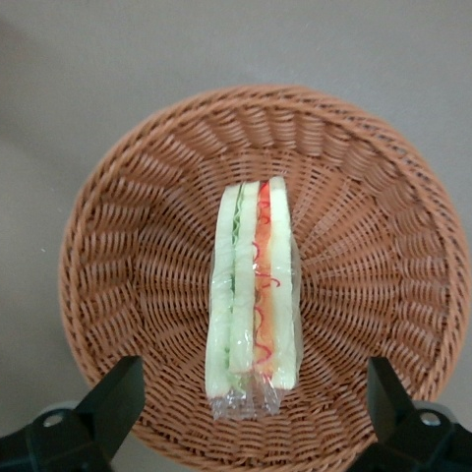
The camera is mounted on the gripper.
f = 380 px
Q1. Along the approach direction, how far must the gripper still advance to reach the basket @ <391, 196>?
A1. Approximately 0.13 m

Q2. Where is the sandwich @ <253, 296> vertically relative to where my hand is pointing, in the wrist camera image?
A2. Up 0.01 m

Q3. Along the gripper's pointing direction, would the sandwich @ <253, 296> lie beyond a 0.13 m advance? Answer yes or no.
A3. No

Q4. Sideways move to line up with the basket @ <391, 196>, please.
A4. Right 0.09 m

